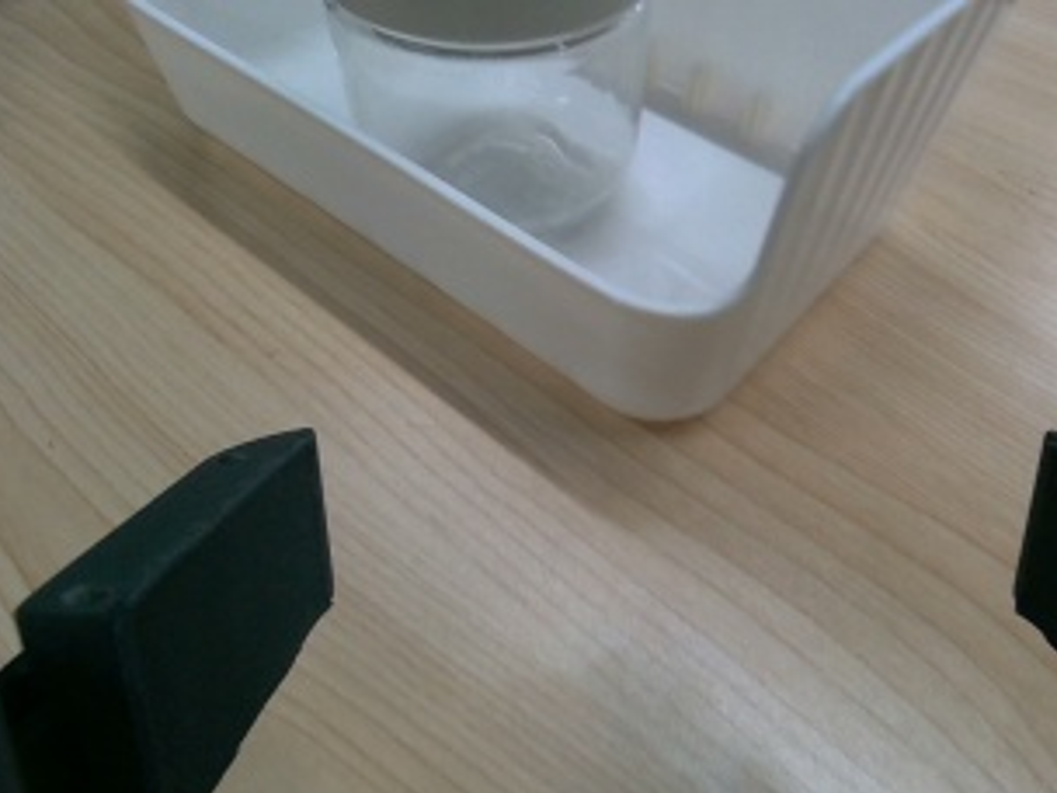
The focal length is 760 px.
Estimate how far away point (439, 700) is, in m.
0.15
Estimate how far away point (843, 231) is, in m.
0.18
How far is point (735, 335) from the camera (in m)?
0.16
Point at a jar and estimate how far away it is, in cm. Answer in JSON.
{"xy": [495, 85], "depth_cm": 17.0}
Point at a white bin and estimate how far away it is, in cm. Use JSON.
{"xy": [801, 85], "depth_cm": 24.0}
